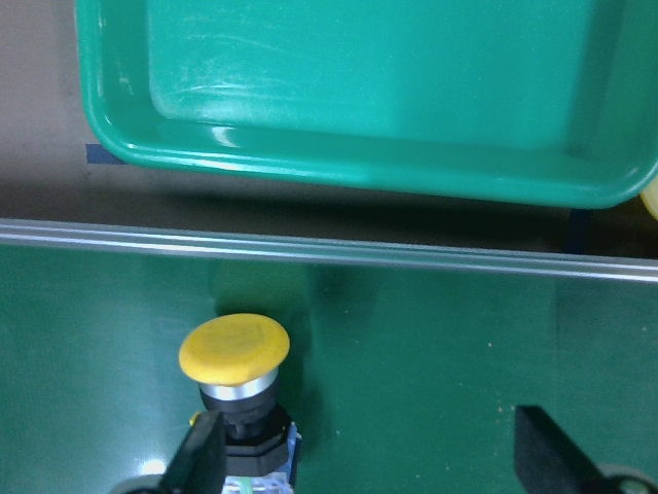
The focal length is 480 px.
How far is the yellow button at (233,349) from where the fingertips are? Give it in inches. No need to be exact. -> 2
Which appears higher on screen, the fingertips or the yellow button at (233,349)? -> the yellow button at (233,349)
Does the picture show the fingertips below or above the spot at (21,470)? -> above
